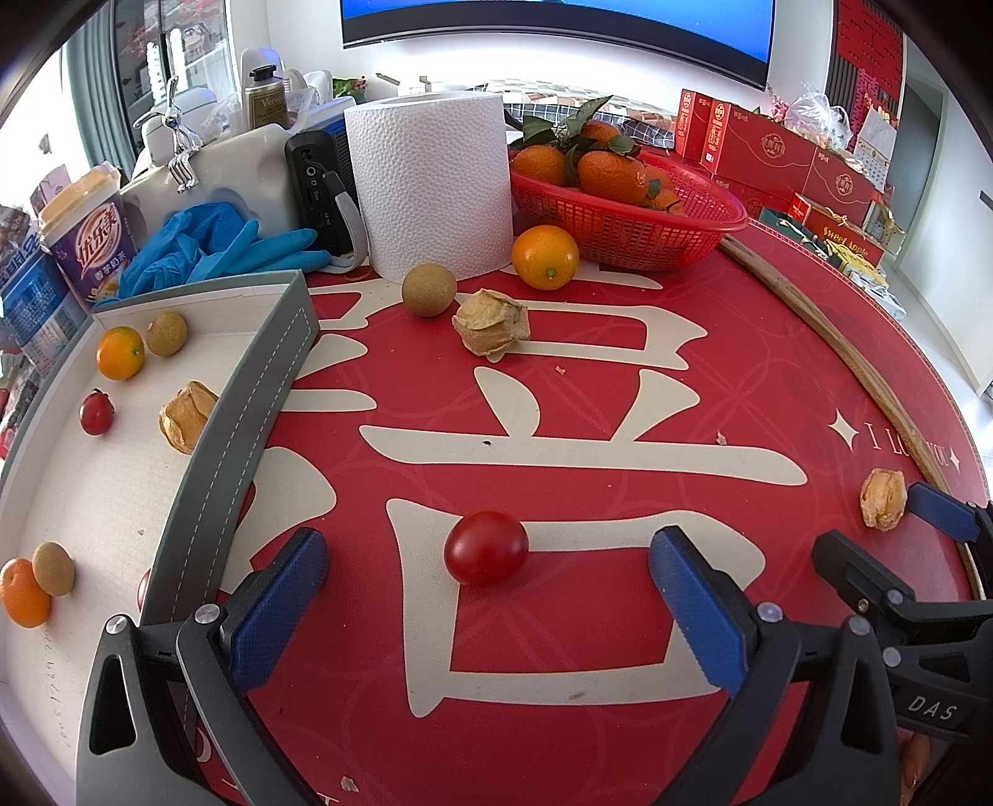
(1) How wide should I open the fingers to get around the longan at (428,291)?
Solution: 26 mm
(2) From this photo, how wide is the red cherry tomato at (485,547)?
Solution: 24 mm
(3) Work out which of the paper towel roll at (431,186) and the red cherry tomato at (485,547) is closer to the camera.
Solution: the red cherry tomato
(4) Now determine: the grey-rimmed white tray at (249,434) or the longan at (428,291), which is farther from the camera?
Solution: the longan
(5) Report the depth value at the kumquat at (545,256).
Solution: 167 mm
